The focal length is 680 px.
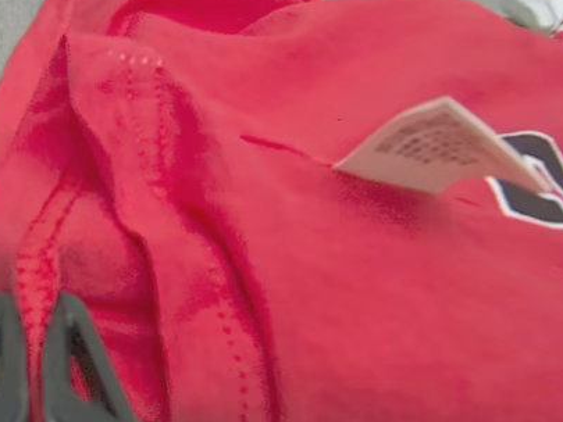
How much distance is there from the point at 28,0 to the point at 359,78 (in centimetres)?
13.3

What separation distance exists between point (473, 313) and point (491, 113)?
0.388ft

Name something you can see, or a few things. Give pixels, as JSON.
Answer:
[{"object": "hem", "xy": [50, 278]}]

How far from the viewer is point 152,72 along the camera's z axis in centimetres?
14.0

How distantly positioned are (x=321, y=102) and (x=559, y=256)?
0.074m

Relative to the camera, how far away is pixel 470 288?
16.2cm

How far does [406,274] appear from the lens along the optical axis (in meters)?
0.154

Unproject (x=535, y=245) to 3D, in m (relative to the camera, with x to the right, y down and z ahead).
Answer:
(0.060, 0.009, 0.194)

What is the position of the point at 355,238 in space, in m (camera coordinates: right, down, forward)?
(0.014, 0.006, 0.154)

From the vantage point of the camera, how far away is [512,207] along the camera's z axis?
206 mm

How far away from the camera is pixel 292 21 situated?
243mm

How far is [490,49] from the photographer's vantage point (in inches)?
11.34

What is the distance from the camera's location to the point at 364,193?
0.551ft

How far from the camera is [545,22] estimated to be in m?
0.383
